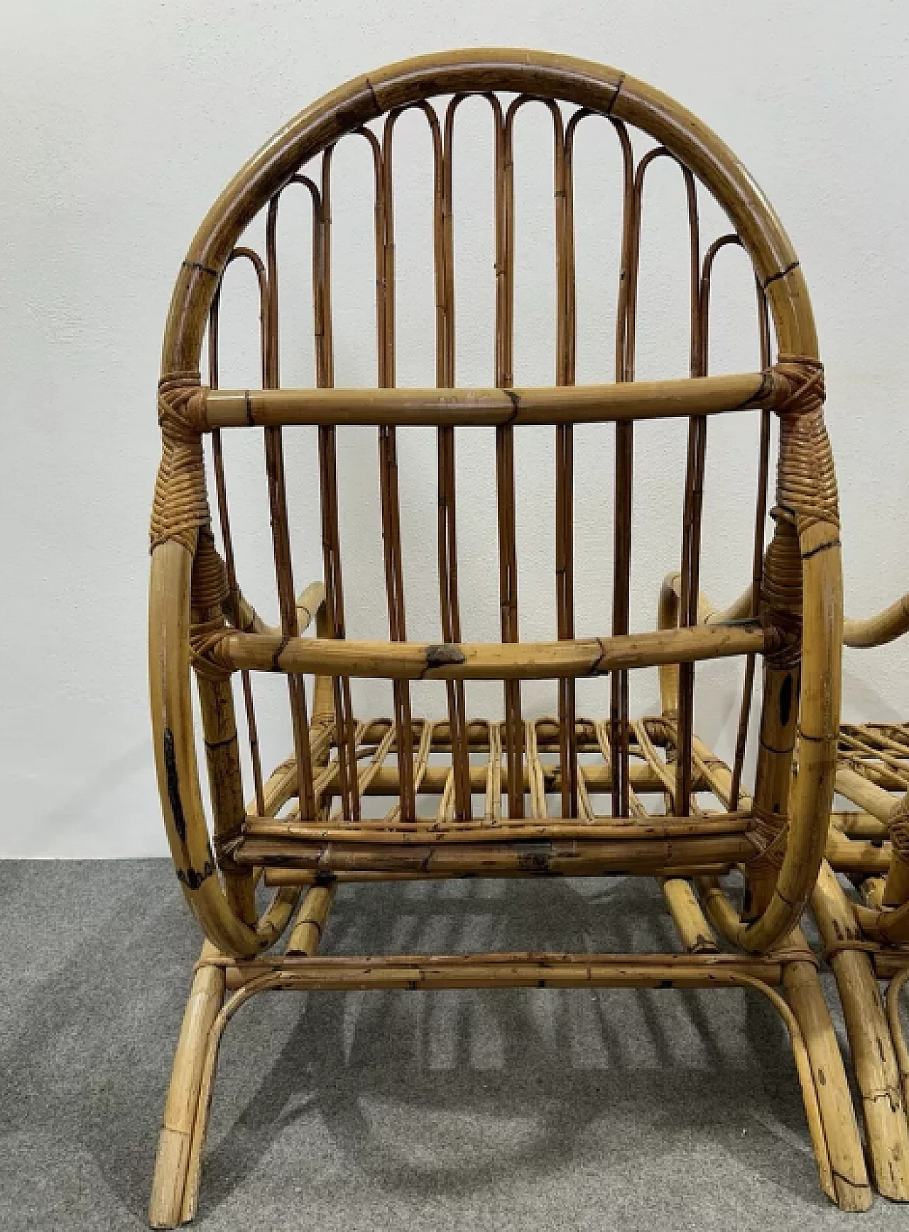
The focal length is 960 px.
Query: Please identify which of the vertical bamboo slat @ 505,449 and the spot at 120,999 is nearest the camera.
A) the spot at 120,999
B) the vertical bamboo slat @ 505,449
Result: B
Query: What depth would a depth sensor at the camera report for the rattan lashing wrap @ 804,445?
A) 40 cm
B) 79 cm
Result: B
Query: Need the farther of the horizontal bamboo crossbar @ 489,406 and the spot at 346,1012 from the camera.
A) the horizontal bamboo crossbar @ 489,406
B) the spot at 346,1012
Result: B
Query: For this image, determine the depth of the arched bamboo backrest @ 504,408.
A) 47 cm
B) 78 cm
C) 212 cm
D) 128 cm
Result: B
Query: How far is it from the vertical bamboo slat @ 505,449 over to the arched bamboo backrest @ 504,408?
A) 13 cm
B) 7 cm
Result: B
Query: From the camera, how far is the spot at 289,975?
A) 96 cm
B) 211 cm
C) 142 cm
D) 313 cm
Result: A
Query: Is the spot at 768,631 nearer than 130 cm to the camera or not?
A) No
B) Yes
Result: B
